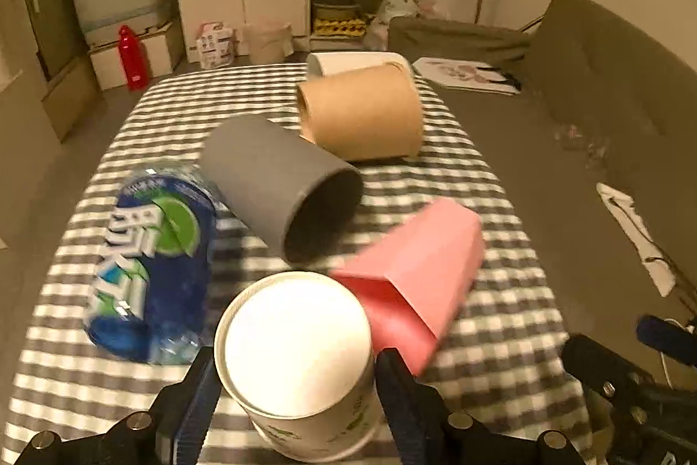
Does the grey cup at (296, 194) measure over 3 centimetres across?
Answer: Yes
In the camera's frame, what displacement brings the brown paper cup at (364, 114) to where the grey cup at (296, 194) is? Give left/right, up/down and forward/back.
Answer: 5.1 centimetres left, 7.7 centimetres down and 5.9 centimetres back
